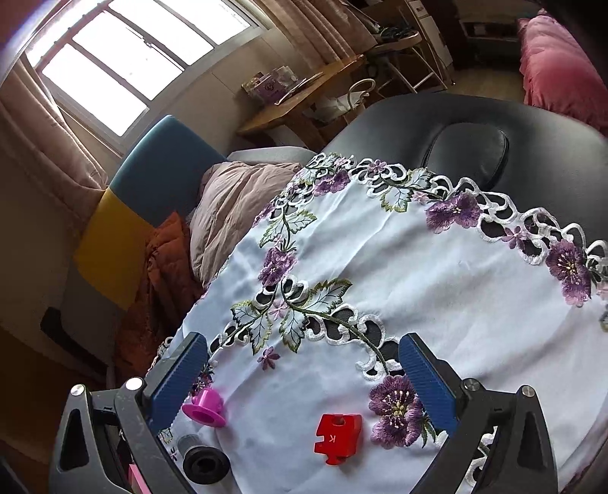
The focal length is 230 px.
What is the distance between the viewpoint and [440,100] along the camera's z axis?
0.938 ft

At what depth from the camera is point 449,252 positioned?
178 mm

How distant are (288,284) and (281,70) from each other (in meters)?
1.212

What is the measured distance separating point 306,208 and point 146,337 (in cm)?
61.9

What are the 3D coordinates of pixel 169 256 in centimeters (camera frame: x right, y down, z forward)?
(-36.1, -2.5, 56.2)

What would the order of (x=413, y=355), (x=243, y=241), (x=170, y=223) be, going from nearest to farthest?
(x=413, y=355), (x=243, y=241), (x=170, y=223)

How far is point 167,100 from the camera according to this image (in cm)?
79.3

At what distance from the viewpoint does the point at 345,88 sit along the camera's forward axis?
0.769m

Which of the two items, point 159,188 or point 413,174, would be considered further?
point 159,188

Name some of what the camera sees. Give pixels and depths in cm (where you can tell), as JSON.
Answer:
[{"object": "cylinder", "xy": [203, 462]}, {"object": "dark round table", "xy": [437, 125], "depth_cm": 26.2}, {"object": "red block", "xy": [338, 437], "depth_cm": 14.4}]

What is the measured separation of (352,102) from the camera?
730 millimetres

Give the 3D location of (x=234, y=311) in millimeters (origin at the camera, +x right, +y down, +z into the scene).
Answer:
(-96, 65, 316)

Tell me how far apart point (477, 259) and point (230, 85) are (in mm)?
1297

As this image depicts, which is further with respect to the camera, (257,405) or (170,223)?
(170,223)

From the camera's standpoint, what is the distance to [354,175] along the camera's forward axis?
1.016 feet

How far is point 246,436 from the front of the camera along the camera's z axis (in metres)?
0.203

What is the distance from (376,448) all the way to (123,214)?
96.7 cm

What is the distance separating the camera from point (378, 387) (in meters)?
0.161
